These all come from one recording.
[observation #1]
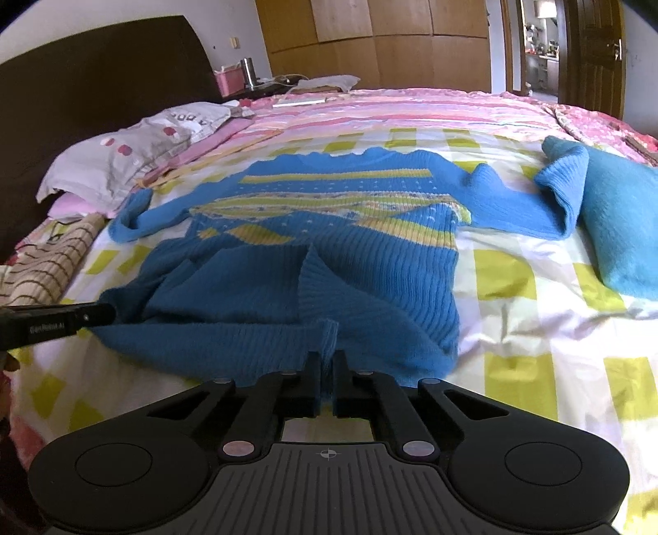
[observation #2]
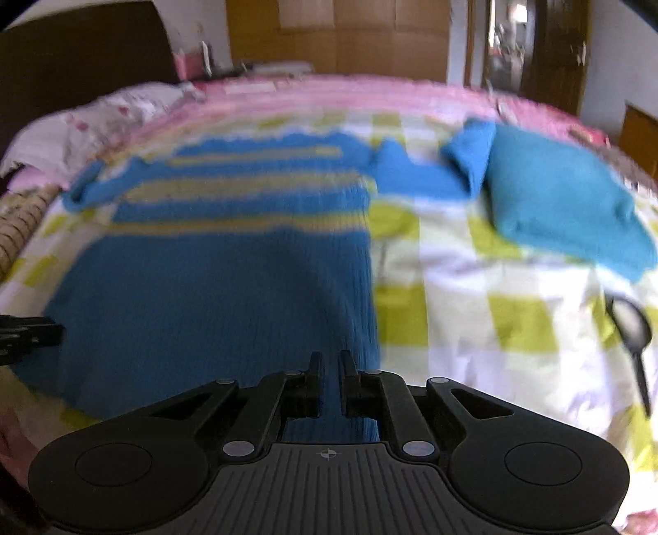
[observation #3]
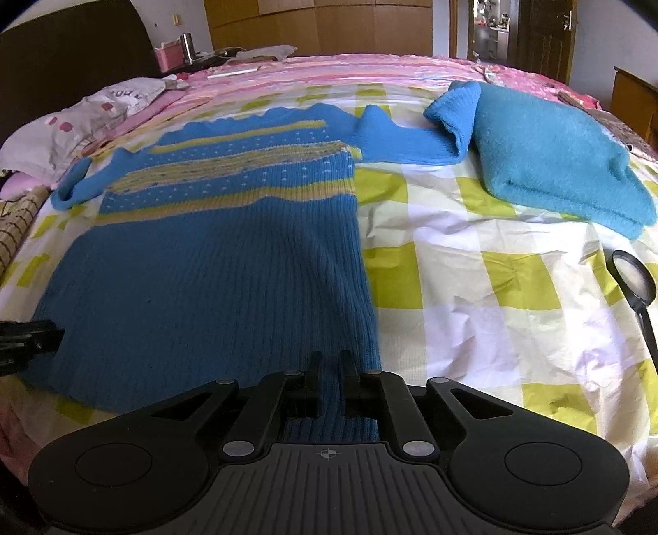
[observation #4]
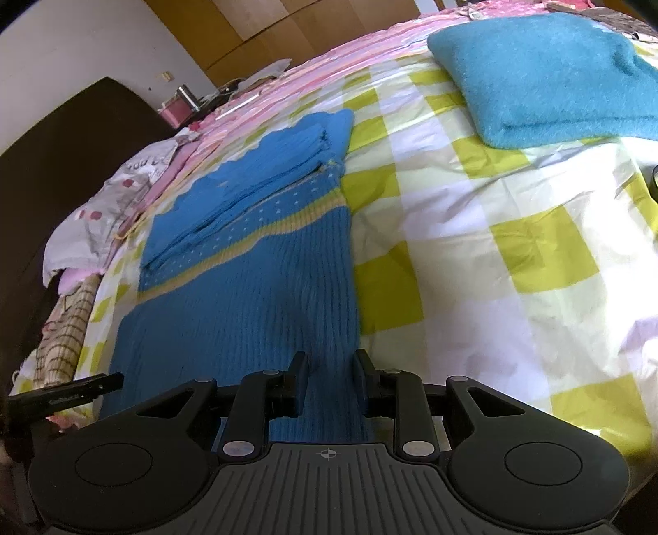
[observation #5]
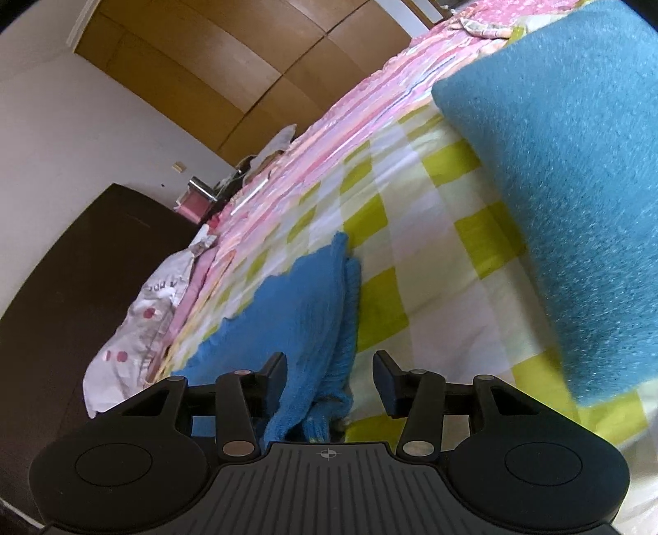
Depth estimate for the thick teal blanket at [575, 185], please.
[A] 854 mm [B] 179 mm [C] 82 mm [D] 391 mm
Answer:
C
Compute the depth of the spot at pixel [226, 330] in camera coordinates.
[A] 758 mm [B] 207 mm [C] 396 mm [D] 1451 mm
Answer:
C
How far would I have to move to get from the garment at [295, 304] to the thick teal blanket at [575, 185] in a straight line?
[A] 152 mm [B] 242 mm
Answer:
B
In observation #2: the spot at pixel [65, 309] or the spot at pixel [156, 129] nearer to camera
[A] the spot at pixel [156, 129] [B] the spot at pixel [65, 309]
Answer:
B
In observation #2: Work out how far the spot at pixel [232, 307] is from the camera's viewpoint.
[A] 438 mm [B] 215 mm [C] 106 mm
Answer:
B
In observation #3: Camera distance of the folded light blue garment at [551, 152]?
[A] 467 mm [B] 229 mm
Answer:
B
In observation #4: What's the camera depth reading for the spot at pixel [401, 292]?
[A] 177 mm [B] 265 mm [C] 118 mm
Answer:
A
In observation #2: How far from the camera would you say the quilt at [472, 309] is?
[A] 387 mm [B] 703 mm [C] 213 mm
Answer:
C
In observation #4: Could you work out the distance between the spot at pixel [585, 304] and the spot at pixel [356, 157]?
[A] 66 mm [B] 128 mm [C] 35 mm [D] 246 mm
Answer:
D
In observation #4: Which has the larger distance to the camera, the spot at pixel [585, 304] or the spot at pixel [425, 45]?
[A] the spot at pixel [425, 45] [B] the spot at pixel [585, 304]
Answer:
A
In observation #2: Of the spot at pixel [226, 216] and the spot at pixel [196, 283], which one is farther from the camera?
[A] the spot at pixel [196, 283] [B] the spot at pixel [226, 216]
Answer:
B
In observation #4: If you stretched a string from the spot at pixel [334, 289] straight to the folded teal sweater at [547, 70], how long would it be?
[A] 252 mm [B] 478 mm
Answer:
A
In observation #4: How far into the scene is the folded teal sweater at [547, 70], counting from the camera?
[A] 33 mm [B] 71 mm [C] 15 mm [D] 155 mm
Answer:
D
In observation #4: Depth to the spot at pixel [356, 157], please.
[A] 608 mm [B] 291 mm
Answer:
B
